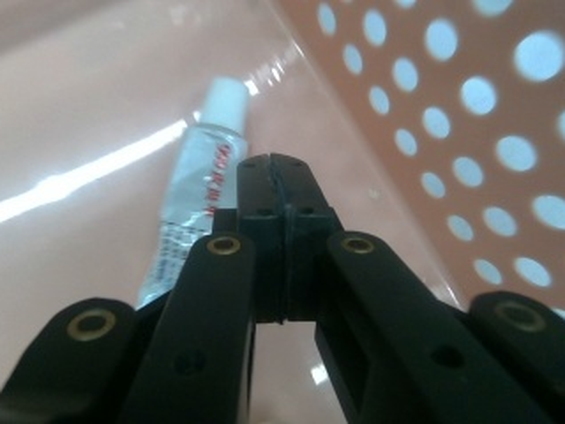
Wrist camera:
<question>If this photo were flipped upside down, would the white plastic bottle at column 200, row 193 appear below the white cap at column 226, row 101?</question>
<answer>no</answer>
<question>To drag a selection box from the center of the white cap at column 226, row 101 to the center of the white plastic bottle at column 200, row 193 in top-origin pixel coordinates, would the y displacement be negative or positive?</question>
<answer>positive</answer>
